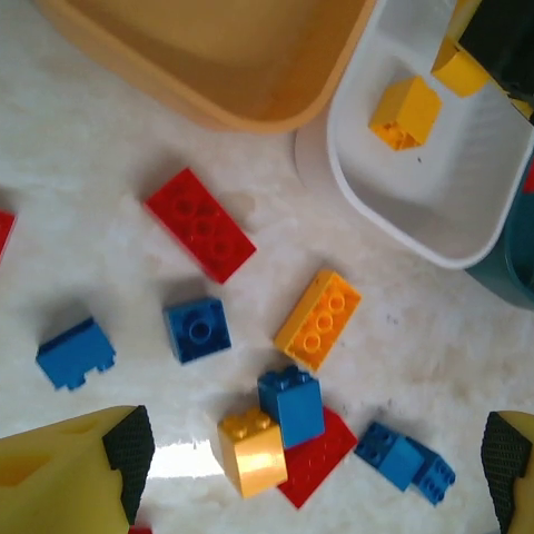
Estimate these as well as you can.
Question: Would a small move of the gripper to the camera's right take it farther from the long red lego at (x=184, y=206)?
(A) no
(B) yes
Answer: B

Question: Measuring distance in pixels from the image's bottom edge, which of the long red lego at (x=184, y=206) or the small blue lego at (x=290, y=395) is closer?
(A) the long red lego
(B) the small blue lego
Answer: B

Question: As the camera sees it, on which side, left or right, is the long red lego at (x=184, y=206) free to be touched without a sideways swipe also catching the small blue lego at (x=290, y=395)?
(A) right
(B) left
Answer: B

